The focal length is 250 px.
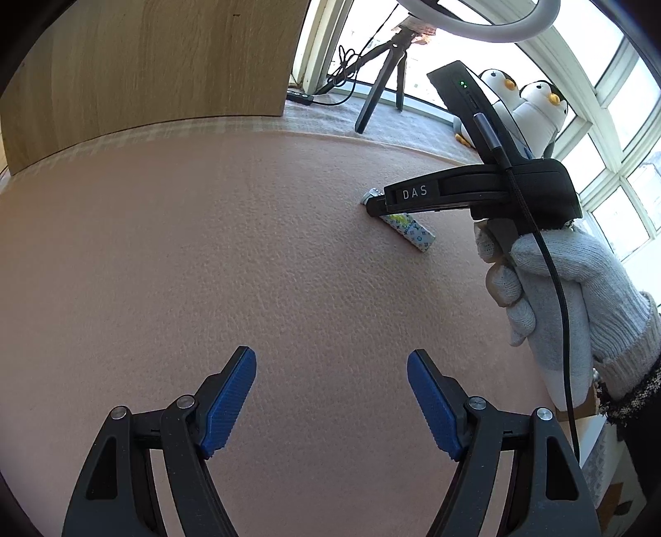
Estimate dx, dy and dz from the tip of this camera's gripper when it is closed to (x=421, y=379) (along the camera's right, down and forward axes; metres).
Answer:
(0.036, 0.005, -0.037)

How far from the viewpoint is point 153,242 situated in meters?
0.17

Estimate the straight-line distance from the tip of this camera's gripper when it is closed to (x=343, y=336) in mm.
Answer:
48

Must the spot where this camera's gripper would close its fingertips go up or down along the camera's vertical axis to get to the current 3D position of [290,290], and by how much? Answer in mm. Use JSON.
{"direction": "up", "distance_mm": 29}

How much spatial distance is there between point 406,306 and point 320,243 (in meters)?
0.09

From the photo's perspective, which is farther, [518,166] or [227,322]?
[227,322]

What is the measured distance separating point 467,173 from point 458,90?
2.29 inches

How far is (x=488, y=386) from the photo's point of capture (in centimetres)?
19.0

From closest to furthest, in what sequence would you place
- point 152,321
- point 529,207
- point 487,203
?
1. point 529,207
2. point 487,203
3. point 152,321

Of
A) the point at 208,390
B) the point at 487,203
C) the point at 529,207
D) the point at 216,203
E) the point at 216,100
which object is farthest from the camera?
the point at 216,100

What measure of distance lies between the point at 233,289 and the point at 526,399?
12.07 inches

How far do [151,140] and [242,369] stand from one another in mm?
310

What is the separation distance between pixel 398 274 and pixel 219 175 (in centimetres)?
19.5

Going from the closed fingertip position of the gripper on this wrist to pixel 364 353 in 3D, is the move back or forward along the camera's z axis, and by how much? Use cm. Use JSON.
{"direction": "forward", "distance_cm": 4.6}

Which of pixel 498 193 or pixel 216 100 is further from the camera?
pixel 216 100

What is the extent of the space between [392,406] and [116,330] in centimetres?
20.7

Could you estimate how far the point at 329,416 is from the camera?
0.15 m

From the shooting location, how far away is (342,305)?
0.621 ft

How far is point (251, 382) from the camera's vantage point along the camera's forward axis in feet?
0.35

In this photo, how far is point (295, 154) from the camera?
0.26 metres

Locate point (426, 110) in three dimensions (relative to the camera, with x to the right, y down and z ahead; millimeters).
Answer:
(209, -381, 445)

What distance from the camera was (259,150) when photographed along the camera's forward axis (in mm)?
248

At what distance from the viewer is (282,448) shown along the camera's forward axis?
0.13 m

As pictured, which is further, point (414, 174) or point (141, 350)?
point (414, 174)

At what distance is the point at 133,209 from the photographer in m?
0.18

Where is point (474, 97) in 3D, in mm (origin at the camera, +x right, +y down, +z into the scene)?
(83, -107, 101)

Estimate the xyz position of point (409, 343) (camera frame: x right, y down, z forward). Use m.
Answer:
(0.061, 0.049, 0.189)
